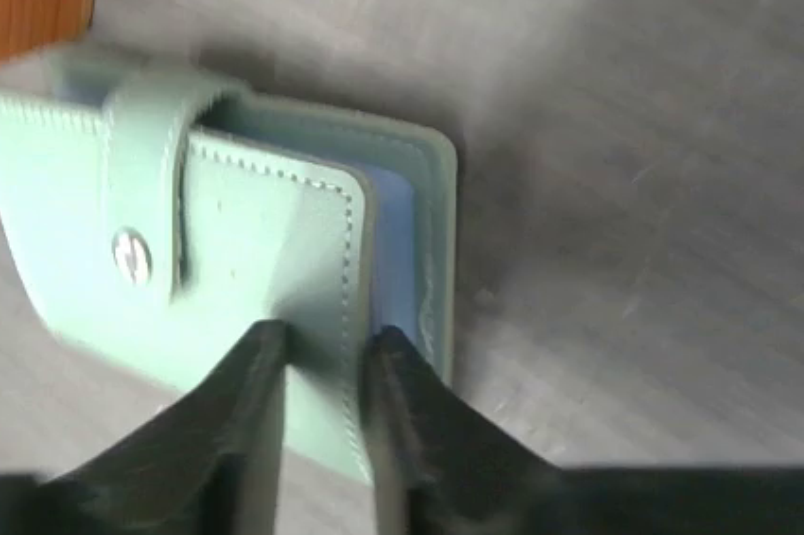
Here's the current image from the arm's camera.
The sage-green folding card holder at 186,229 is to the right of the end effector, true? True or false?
false
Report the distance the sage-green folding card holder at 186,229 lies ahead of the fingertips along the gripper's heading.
1.6 cm in the pointing direction.
